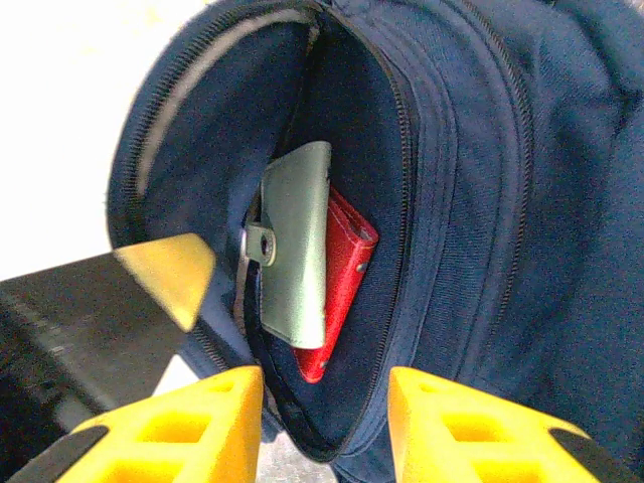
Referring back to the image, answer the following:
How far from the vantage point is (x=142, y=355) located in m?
0.123

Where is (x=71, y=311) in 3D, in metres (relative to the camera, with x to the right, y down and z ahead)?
(-0.076, 0.022, 0.116)

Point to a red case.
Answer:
[347,264]

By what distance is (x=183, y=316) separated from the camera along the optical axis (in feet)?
0.434

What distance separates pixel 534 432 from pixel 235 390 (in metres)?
0.053

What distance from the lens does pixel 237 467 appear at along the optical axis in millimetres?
69

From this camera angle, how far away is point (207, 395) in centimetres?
7.4

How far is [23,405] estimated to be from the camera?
11.1cm

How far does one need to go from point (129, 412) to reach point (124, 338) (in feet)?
0.197

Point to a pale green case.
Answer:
[297, 253]

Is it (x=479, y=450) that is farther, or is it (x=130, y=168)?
(x=130, y=168)

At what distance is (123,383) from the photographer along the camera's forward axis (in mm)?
118

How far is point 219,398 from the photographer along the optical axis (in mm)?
73

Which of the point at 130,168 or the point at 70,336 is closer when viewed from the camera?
the point at 70,336

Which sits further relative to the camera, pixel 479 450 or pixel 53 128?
pixel 53 128

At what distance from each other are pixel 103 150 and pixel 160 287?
62.3 cm

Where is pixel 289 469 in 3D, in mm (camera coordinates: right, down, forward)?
(-41, 257, 434)

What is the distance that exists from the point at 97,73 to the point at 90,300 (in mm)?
505

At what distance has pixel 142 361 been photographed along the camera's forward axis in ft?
0.402
